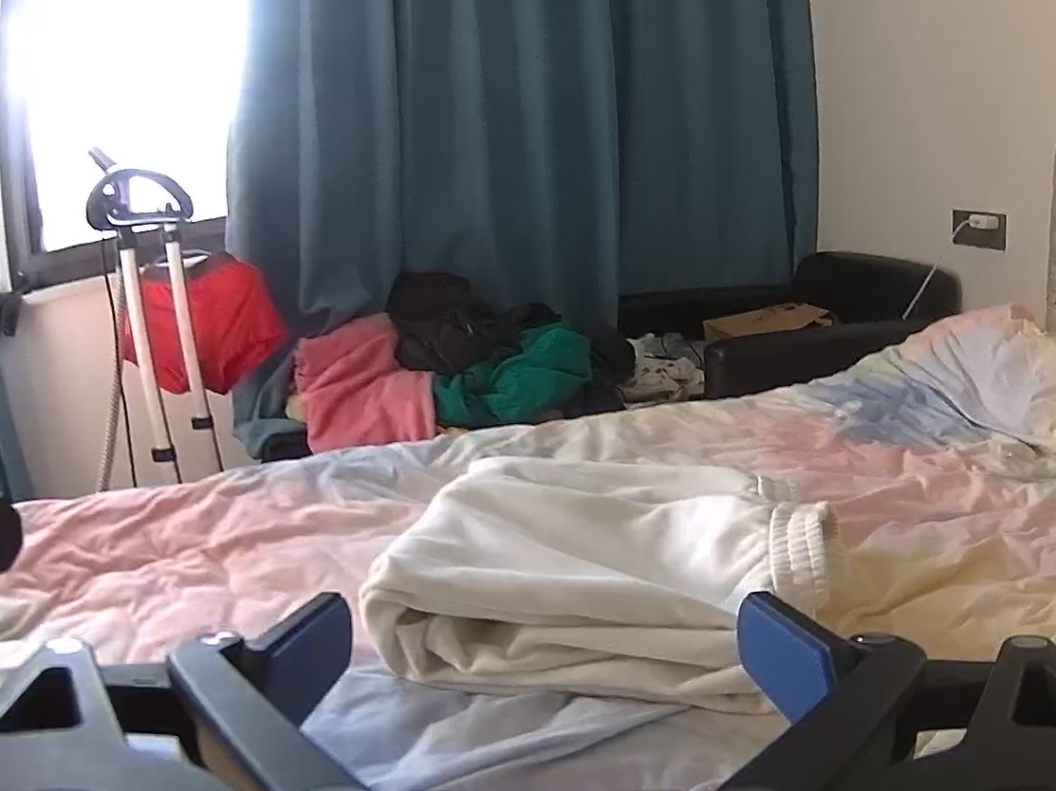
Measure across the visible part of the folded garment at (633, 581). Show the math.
Real span: about 28.0 cm
Opposite edges: (376, 559), (828, 599)
Span in the image = sqrt((828 - 376)^2 + (599 - 559)^2) = 454 px
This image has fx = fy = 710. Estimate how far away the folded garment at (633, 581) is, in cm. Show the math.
Depth = focal length * real span / span in the image = 710 * 28.0 / 454 = 43.8 cm
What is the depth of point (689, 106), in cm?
172.6
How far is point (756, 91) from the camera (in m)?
1.76
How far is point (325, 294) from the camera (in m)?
1.59
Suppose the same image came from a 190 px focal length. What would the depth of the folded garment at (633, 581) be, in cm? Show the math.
Depth = focal length * real span / span in the image = 190 * 28.0 / 454 = 11.7 cm
